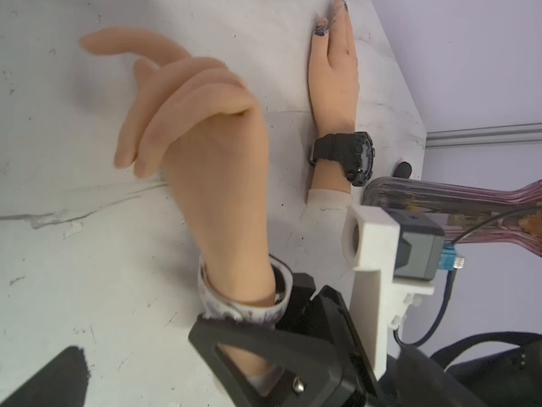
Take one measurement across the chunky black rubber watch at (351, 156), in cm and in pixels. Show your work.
Physical span: about 6.6 cm
Edge pixels: (314, 146), (373, 163)
Apparent span = sqrt((373 - 314)^2 + (163 - 146)^2) = 61 px
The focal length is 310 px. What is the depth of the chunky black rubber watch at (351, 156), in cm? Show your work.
Distance from the camera = focal length * physical span / apparent span = 310 * 6.6 / 61 = 33.5 cm
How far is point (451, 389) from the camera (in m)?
0.074
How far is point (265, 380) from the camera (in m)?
0.190
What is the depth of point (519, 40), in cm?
51.6
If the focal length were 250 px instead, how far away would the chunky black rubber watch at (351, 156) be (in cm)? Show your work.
Distance from the camera = focal length * physical span / apparent span = 250 * 6.6 / 61 = 27.0 cm
